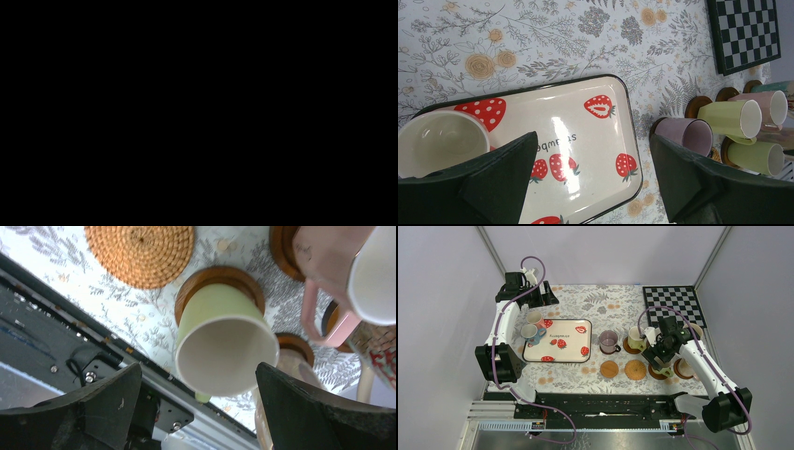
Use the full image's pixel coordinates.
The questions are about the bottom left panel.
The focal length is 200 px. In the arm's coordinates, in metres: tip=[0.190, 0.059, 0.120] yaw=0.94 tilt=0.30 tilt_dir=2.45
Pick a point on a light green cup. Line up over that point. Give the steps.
Light green cup: pixel (225, 347)
Where the gripper would land: (198, 303)
Offset right in the image: about 0.027 m
Offset up in the image: about -0.027 m
Image right, in the arm's axes = (cos(yaw), sin(yaw)) = (cos(0.94), sin(0.94)) = (0.590, 0.808)
Image up, in the arm's axes = (-sin(yaw), cos(yaw)) = (-0.808, 0.590)
Move = offset right * image right + offset up * image up = 0.027 * (0.590, 0.808) + (-0.027) * (-0.808, 0.590) = (0.038, 0.006) m
Goal = tip + move = (0.190, 0.059) + (0.038, 0.006) = (0.228, 0.065) m
Distance to move = sqrt(0.038^2 + 0.006^2) = 0.038 m
Already lined up (within 0.02 m)? 0.038 >= 0.02, so no
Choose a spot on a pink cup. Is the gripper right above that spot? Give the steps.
Pink cup: pixel (336, 268)
Where the gripper would land: (198, 303)
Offset right in the image: about 0.086 m
Offset up in the image: about 0.065 m
Image right, in the arm's axes = (cos(yaw), sin(yaw)) = (cos(0.94), sin(0.94)) = (0.590, 0.808)
Image up, in the arm's axes = (-sin(yaw), cos(yaw)) = (-0.808, 0.590)
Move = offset right * image right + offset up * image up = 0.086 * (0.590, 0.808) + 0.065 * (-0.808, 0.590) = (-0.002, 0.108) m
Goal = tip + move = (0.190, 0.059) + (-0.002, 0.108) = (0.188, 0.167) m
Distance to move = sqrt((-0.002)^2 + 0.108^2) = 0.108 m
Lined up (within 0.02 m)? 0.108 >= 0.02, so no
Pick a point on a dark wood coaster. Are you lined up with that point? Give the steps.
Dark wood coaster: pixel (219, 277)
Where the gripper would land: (198, 303)
Offset right in the image: about 0.024 m
Offset up in the image: about 0.033 m
Image right, in the arm's axes = (cos(yaw), sin(yaw)) = (cos(0.94), sin(0.94)) = (0.590, 0.808)
Image up, in the arm's axes = (-sin(yaw), cos(yaw)) = (-0.808, 0.590)
Move = offset right * image right + offset up * image up = 0.024 * (0.590, 0.808) + 0.033 * (-0.808, 0.590) = (-0.013, 0.039) m
Goal = tip + move = (0.190, 0.059) + (-0.013, 0.039) = (0.177, 0.098) m
Distance to move = sqrt((-0.013)^2 + 0.039^2) = 0.041 m
Lined up (within 0.02 m)? 0.041 >= 0.02, so no
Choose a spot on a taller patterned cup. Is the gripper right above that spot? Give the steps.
Taller patterned cup: pixel (379, 347)
Where the gripper would land: (198, 303)
Offset right in the image: about 0.177 m
Offset up in the image: about -0.019 m
Image right, in the arm's axes = (cos(yaw), sin(yaw)) = (cos(0.94), sin(0.94)) = (0.590, 0.808)
Image up, in the arm's axes = (-sin(yaw), cos(yaw)) = (-0.808, 0.590)
Move = offset right * image right + offset up * image up = 0.177 * (0.590, 0.808) + (-0.019) * (-0.808, 0.590) = (0.120, 0.132) m
Goal = tip + move = (0.190, 0.059) + (0.120, 0.132) = (0.310, 0.191) m
Distance to move = sqrt(0.120^2 + 0.132^2) = 0.178 m
Lined up (within 0.02 m)? 0.178 >= 0.02, so no
